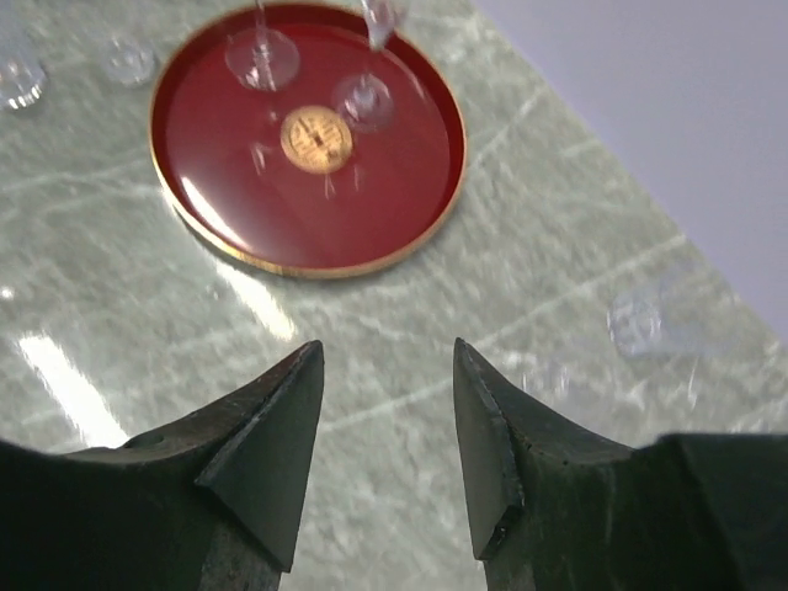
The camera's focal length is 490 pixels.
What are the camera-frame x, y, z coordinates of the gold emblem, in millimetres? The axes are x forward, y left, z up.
(488, 88, 158)
